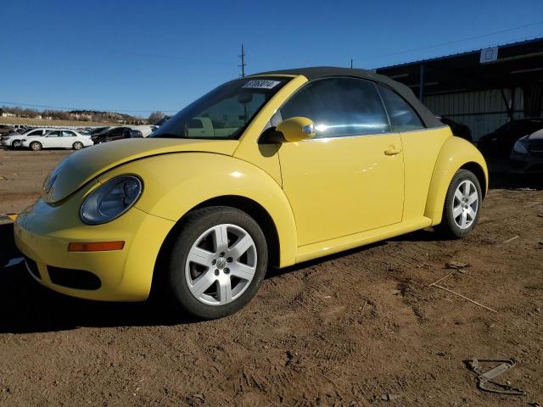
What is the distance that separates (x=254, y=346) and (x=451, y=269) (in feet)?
6.33

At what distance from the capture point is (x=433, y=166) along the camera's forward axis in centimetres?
392

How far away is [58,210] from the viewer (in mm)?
2514

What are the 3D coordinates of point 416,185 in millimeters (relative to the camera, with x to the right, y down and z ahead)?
(1241, -156, 3762)

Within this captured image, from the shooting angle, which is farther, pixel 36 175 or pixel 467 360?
pixel 36 175

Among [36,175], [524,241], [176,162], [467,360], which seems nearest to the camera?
[467,360]

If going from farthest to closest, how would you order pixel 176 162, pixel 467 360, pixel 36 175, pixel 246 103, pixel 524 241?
pixel 36 175, pixel 524 241, pixel 246 103, pixel 176 162, pixel 467 360

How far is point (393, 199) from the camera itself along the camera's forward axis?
11.7 feet

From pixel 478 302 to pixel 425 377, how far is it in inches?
41.3

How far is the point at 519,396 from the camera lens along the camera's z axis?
1.90 m

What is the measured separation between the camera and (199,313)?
101 inches

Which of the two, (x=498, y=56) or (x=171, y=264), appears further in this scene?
(x=498, y=56)

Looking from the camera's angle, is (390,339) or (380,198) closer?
(390,339)

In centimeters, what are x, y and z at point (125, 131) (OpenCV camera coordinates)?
(-1076, -527, 3225)

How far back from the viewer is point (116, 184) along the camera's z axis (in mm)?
2479

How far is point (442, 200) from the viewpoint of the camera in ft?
13.1

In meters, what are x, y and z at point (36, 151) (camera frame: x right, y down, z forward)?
(-15.06, -3.35, 28.16)

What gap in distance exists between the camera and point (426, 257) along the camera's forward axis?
3838mm

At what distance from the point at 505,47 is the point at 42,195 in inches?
749

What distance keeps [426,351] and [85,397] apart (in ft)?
5.48

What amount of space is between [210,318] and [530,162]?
745cm

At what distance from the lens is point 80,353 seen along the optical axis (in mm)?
2312

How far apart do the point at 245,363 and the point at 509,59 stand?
66.1ft
